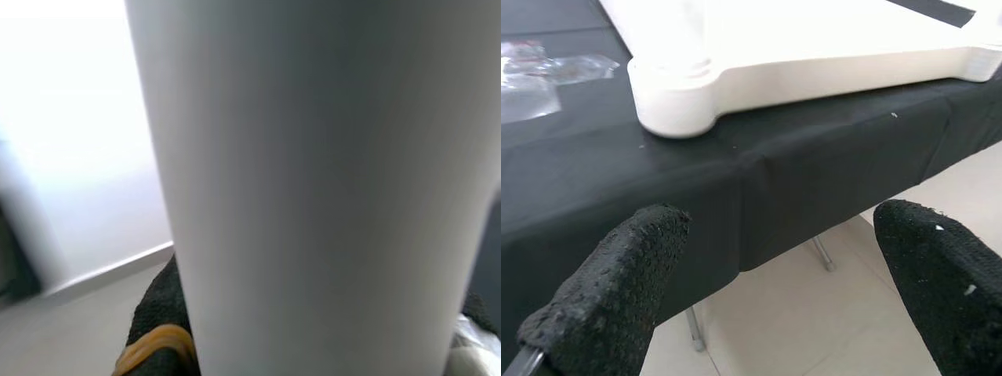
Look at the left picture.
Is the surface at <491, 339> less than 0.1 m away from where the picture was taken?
yep
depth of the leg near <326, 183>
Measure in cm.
about 4.5 cm
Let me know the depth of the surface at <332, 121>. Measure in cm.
about 4.2 cm
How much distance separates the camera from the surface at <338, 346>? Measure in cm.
about 5.8 cm
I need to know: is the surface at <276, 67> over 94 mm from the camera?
nope
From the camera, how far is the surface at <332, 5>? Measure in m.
about 0.038 m
